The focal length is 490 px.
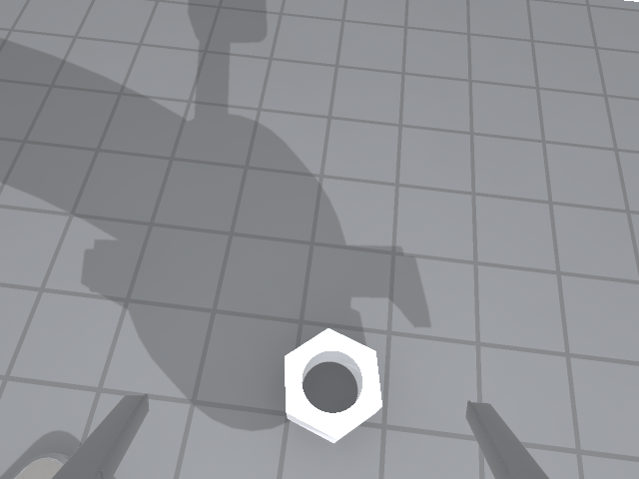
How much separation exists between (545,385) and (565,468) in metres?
0.028

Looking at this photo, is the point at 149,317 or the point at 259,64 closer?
the point at 149,317

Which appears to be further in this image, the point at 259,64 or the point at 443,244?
the point at 259,64

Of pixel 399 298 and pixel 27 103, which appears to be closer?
pixel 399 298

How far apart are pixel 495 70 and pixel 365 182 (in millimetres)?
101

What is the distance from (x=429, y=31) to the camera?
270 millimetres

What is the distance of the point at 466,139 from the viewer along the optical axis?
237 mm

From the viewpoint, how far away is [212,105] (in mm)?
242

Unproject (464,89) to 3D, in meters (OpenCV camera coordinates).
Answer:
(0.075, -0.077, 0.252)

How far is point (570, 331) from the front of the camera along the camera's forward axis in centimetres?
19.5

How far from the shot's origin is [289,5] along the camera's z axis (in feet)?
0.906

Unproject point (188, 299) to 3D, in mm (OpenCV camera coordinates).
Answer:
(-52, 24, 196)

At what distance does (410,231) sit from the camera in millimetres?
213

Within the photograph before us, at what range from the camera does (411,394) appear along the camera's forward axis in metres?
0.182

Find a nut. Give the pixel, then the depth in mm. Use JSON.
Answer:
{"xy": [344, 356], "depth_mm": 175}

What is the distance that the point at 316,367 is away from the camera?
185 millimetres

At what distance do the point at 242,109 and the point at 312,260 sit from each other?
3.49 inches

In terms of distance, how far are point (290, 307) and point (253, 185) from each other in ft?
0.199
